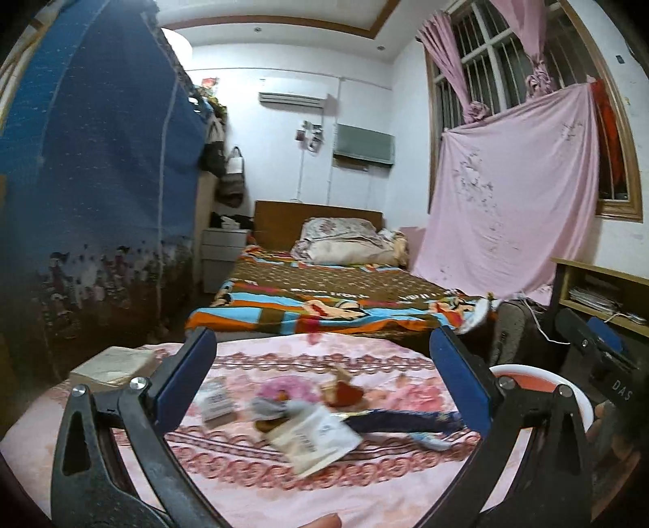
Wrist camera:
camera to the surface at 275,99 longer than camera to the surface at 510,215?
Yep.
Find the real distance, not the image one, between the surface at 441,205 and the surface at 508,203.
26.6 inches.
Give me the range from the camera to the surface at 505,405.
1.9 inches.
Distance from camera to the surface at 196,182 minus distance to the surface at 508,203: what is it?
20.4 inches.
